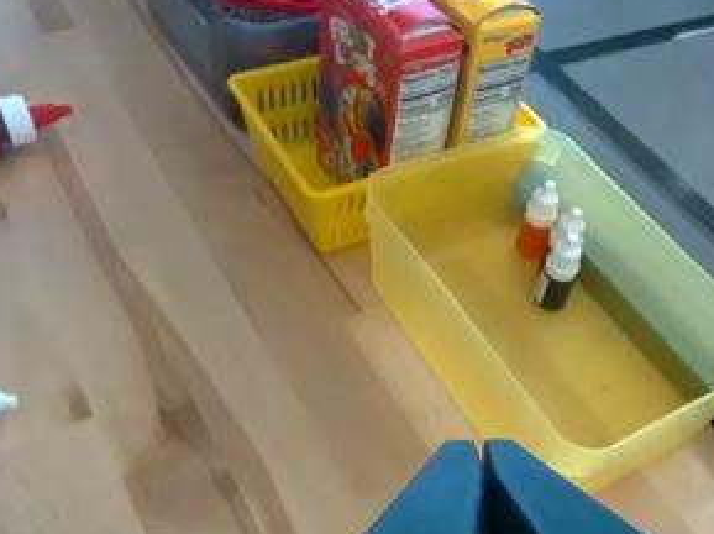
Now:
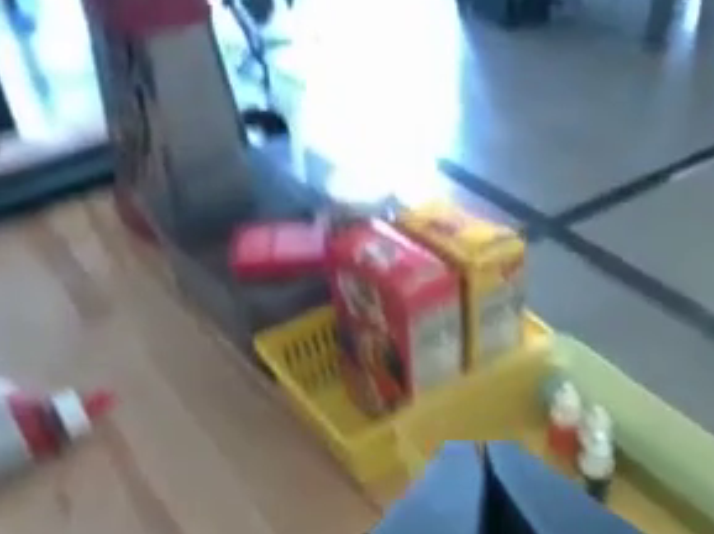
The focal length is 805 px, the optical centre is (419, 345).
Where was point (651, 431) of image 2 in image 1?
[623, 241]
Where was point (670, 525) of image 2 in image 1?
[618, 338]
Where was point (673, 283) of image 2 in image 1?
[652, 145]
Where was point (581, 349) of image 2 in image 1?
[571, 147]
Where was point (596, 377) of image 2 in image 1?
[581, 178]
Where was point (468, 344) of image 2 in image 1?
[456, 118]
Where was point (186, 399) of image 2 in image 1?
[144, 130]
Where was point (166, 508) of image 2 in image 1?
[110, 234]
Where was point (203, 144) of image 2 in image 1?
out of view
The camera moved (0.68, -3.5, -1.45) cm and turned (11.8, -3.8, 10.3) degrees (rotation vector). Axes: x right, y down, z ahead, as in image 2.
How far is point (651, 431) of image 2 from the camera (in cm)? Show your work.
Match in image 1: (623, 241)
Lens distortion: small
With the camera's turn undone = (623, 241) rotated by (-11.8, 3.8, -10.3) degrees = (671, 366)
Disparity in y = 366 − 431 = -65 px
Pixels from centre = 366 − 345 = 21 px
Depth = (focal length × move down − pixels from centre × move ahead) / disparity = (805 × (-3.5) − 21 × (-1.45)) / (-65) = (-2817.5 − (-30.45)) / (-65) = -2787.05 / (-65) = 42.9 cm
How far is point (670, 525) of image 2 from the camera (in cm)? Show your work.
Match in image 1: (618, 338)
Lens distortion: small
With the camera's turn undone = (618, 338) rotated by (-11.8, 3.8, -10.3) degrees = (690, 464)
Disparity in y = 464 − 525 = -61 px
Pixels from centre = 464 − 345 = 119 px
Depth = (focal length × move down − pixels from centre × move ahead) / disparity = (805 × (-3.5) − 119 × (-1.45)) / (-61) = (-2817.5 − (-172.55)) / (-61) = -2644.95 / (-61) = 43.4 cm
